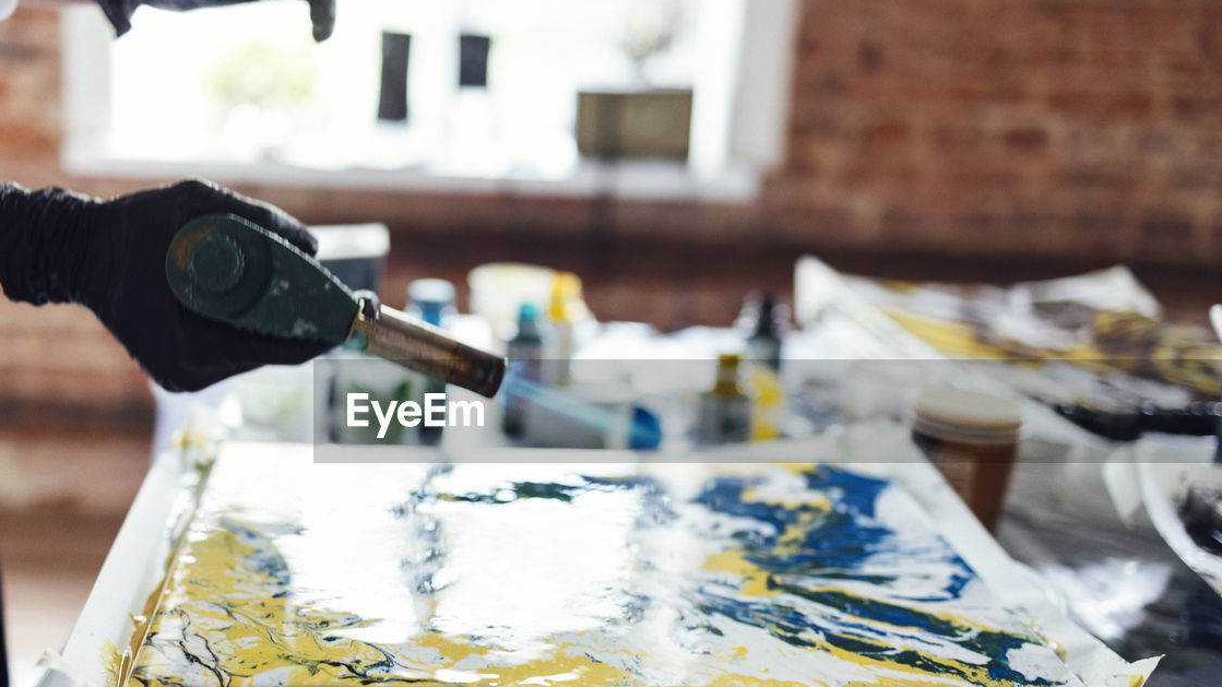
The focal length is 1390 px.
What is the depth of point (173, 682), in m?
0.620
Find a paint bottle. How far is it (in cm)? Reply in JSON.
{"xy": [436, 315], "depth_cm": 123.1}
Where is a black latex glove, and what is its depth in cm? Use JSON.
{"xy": [132, 273], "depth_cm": 72.2}
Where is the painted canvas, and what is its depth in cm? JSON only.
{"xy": [592, 639], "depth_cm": 65.8}
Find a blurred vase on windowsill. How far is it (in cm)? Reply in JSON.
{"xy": [639, 98], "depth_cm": 223.6}
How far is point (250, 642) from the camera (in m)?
0.647
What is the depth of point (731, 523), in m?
0.782
